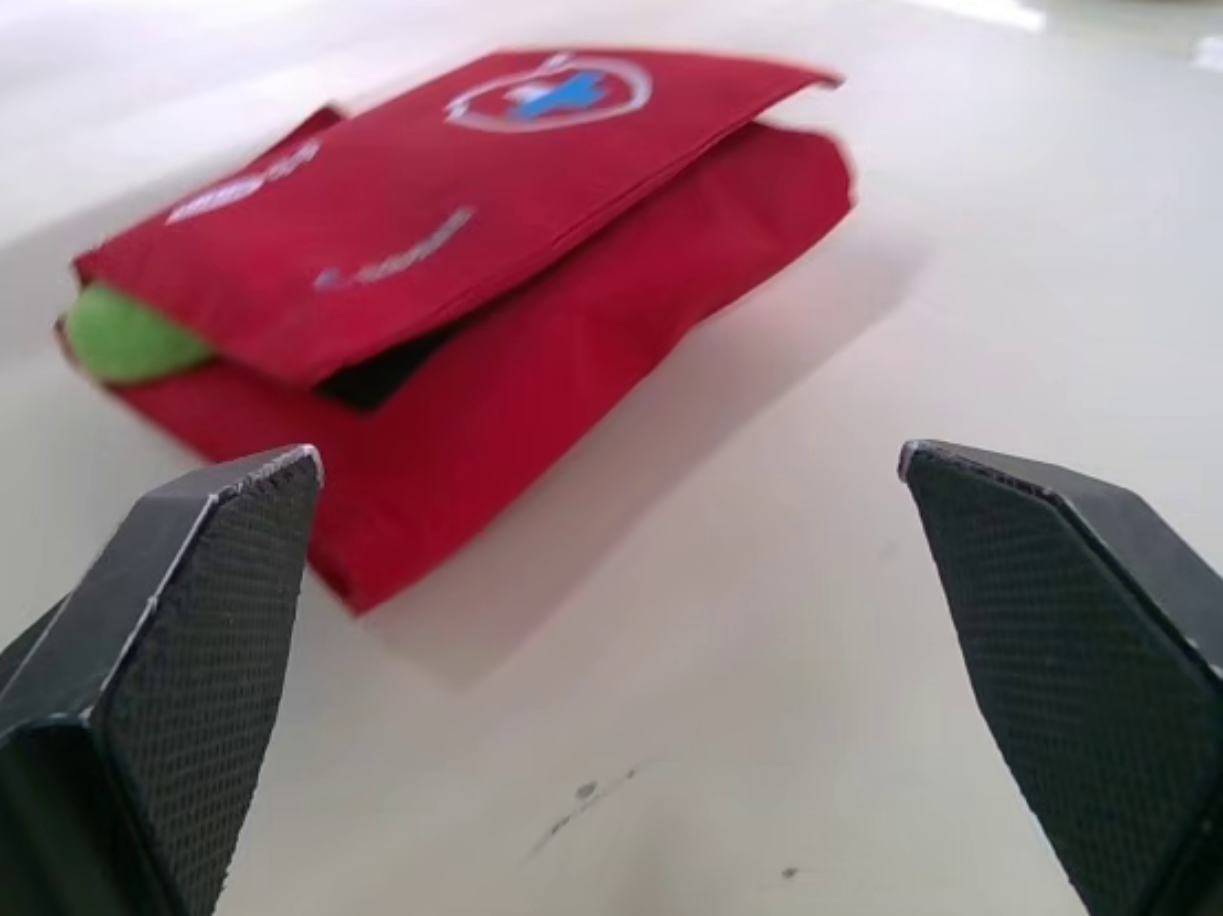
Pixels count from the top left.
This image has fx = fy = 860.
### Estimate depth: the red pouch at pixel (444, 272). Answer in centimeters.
19.3 centimeters

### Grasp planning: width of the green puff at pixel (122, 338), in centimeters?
2.3 centimeters

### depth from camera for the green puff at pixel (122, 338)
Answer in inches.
8.7 inches

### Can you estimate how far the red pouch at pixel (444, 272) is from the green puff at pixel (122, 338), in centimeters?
9.0 centimeters

